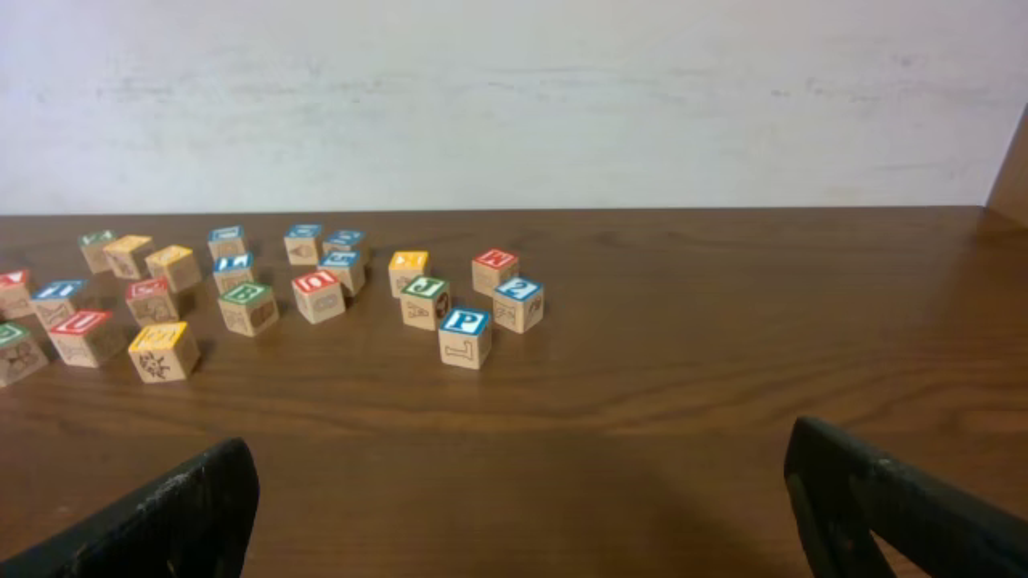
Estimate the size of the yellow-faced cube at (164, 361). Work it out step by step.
True span ≈ 4.0 cm
Opposite edges: (161, 325), (166, 381)
Span in the image = √((166 - 161)² + (381 - 325)²) = 56 px
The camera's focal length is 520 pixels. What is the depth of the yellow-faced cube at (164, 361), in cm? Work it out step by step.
Depth = focal length × true span / span in the image = 520 × 4.0 / 56 = 37.1 cm
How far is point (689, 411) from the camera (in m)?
0.336
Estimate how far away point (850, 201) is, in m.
0.612
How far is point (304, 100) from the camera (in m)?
0.560
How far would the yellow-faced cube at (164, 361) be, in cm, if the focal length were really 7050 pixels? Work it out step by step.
Depth = focal length × true span / span in the image = 7050 × 4.0 / 56 = 503.6 cm
